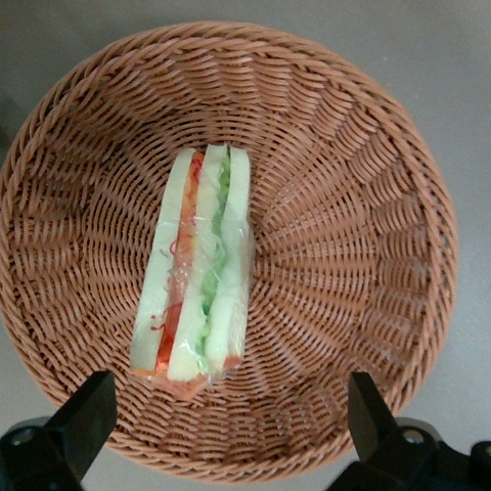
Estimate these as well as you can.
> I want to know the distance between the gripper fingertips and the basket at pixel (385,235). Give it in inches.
Measured at the fingertips, my distance to the basket at pixel (385,235) is 6 in.
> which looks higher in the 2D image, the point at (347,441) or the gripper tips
In the 2D image, the gripper tips appear higher than the point at (347,441).
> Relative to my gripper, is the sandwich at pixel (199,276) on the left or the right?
With the gripper as reference, the sandwich at pixel (199,276) sits to the left.
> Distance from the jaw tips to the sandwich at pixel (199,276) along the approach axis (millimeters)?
Moving straight along its axis, the tool tip reaches the level of the sandwich at pixel (199,276) after 42 mm.
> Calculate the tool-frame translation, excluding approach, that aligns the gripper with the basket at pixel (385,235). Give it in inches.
To center the basket at pixel (385,235) on the tool axis, the gripper moves 4 in right and 2 in up.
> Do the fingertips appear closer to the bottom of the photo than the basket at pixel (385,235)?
Yes.
